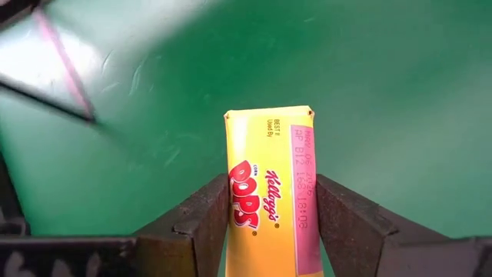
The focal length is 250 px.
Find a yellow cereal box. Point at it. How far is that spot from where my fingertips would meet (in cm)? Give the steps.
Where the fingertips would meet: at (271, 184), depth ≈ 11.0 cm
Yellow cereal box: at (274, 233), depth ≈ 8.9 cm
Ahead = object depth - fingertip depth = 8.9 - 11.0 = -2.1 cm
Right of the fingertips ≈ -0.1 cm
Down from the fingertips ≈ 1.4 cm
Distance = √(ahead² + right² + down²) = √((-2.1)² + (-0.1)² + 1.4²) = 2.5 cm
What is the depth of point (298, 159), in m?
0.096
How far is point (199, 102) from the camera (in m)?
0.249
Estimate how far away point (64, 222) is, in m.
0.238
